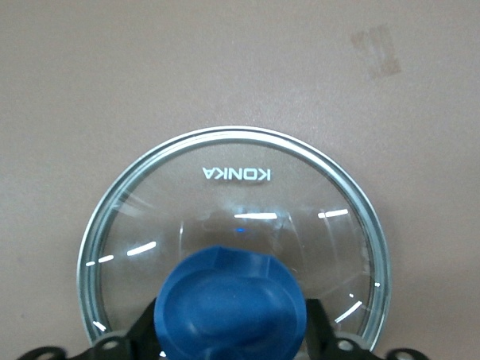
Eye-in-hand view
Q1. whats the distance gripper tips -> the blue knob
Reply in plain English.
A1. 4.3 centimetres in a straight line.

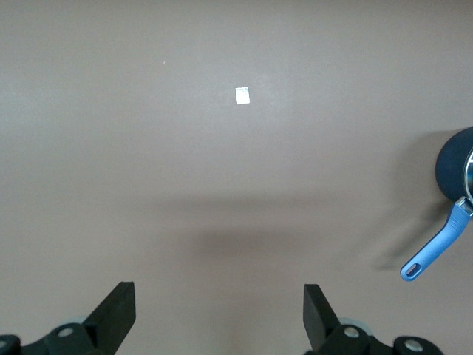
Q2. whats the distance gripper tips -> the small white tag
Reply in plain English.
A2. 44.9 centimetres in a straight line.

